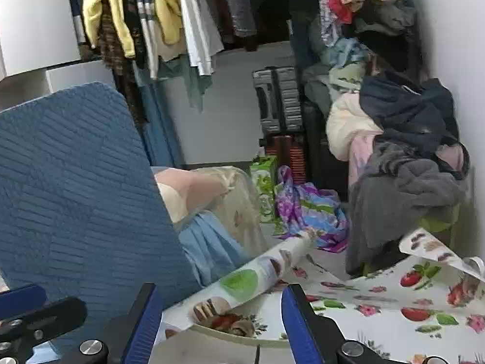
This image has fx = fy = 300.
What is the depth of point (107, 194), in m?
0.481
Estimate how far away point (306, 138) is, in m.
1.661
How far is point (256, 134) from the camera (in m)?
2.394
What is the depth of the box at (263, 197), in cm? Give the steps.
Real span ≈ 36.8 cm
Opposite edges: (263, 156), (263, 222)
Span in pixels = 222 − 156 = 66 px
Distance = focal length × real span ÷ span in pixels = 300 × 36.8 ÷ 66 = 167.3 cm
